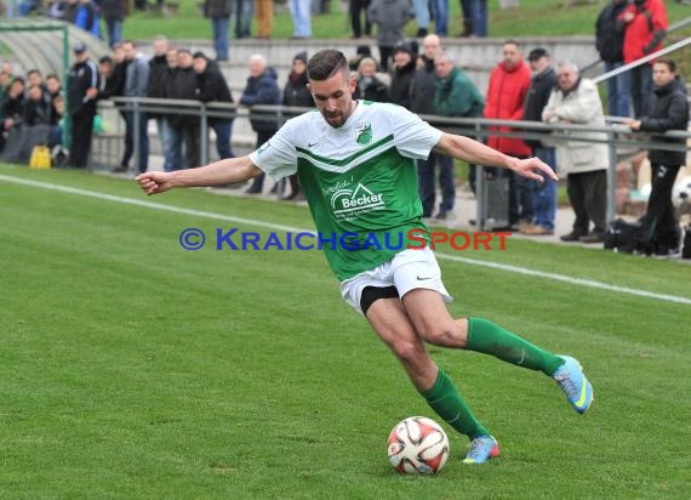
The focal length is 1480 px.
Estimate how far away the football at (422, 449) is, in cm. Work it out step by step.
Endpoints: (387, 445), (449, 445)
Real span: about 30.5 cm
Apparent span = 449 - 387 = 62 px
Depth = focal length * real span / apparent span = 1480 * 30.5 / 62 = 728.1 cm
